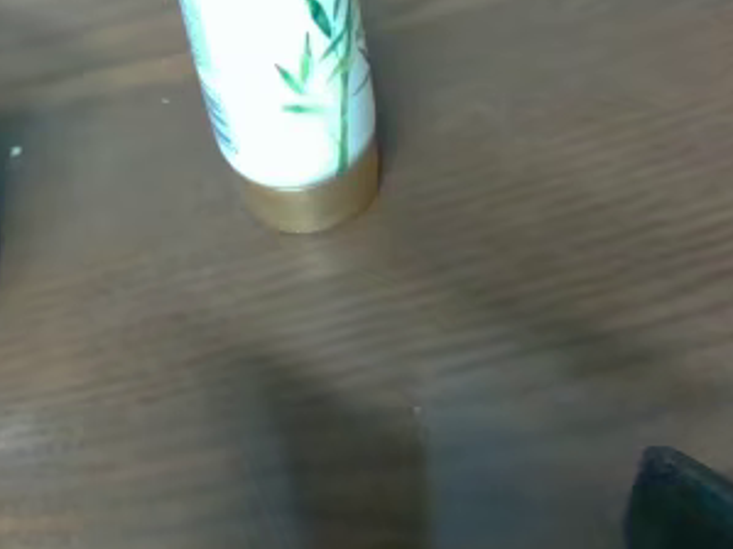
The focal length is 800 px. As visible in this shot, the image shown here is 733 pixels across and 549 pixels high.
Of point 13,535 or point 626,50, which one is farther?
point 626,50

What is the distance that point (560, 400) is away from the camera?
0.219m

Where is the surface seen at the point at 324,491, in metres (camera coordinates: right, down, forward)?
(-0.011, 0.056, 0.210)

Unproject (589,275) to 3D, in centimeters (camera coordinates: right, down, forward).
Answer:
(6.1, 0.0, 23.7)

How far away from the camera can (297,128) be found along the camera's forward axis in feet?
0.693

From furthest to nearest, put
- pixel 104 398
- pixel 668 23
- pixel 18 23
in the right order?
pixel 18 23
pixel 668 23
pixel 104 398

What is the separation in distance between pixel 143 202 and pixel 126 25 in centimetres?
9.8

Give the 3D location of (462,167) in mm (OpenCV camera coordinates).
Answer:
(30, -34, 262)

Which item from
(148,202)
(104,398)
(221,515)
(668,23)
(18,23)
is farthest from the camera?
(18,23)

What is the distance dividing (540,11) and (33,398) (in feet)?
0.723

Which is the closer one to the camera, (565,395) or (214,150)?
(565,395)

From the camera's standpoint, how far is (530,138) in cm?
26.5

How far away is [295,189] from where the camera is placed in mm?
231

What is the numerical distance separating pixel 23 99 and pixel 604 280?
0.735 ft

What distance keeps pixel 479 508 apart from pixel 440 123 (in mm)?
126

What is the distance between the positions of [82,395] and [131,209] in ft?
0.224

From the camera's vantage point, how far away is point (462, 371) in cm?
22.5

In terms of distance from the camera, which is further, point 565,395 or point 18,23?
point 18,23

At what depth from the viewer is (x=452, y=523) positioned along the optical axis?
0.668ft

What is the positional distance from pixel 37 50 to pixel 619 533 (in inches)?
10.79

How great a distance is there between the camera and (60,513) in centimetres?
21.1

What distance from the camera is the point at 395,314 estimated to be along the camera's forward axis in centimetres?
23.5

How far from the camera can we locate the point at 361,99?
21.9cm
